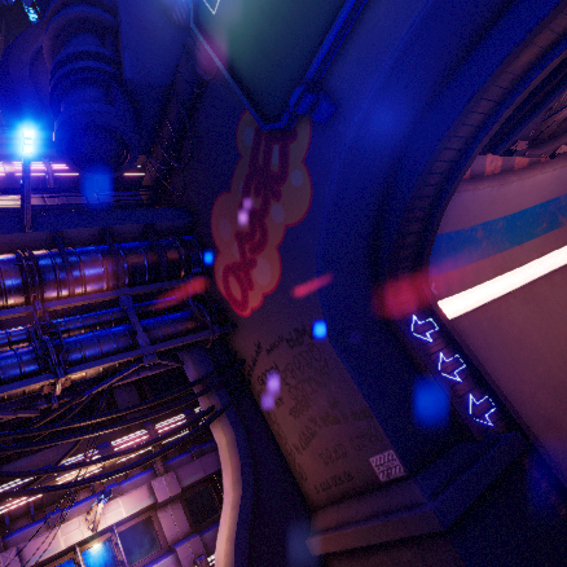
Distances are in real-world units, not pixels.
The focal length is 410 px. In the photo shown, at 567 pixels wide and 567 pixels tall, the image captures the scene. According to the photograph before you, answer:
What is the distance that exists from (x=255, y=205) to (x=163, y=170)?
5714 mm

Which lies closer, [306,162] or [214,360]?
[306,162]

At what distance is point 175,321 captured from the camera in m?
13.7

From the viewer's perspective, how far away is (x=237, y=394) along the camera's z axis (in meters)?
13.9

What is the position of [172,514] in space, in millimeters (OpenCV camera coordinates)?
(-3925, 8122, 14204)

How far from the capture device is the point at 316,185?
1079 centimetres

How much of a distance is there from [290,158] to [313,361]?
571 cm

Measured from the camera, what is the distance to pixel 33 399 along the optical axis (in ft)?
38.5

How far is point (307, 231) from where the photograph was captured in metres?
11.3

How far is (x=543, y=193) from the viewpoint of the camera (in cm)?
1879

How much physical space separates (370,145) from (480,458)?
8.32 m

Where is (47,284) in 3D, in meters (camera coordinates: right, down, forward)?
(-6.97, 0.02, 11.73)

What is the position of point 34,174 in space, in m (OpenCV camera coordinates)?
(-11.74, -5.12, 18.74)

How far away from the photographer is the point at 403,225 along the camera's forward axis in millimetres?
12408

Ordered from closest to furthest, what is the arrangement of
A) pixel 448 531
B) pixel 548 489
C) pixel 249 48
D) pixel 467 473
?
pixel 448 531 < pixel 467 473 < pixel 249 48 < pixel 548 489

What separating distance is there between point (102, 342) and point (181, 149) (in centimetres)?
773

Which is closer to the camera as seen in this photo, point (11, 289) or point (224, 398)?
point (11, 289)

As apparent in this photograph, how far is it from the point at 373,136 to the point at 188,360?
9.17 m

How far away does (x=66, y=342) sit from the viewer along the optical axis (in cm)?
1159

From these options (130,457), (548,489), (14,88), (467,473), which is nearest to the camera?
(467,473)

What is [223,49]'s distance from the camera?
11668mm

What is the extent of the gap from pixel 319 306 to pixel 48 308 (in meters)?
7.80
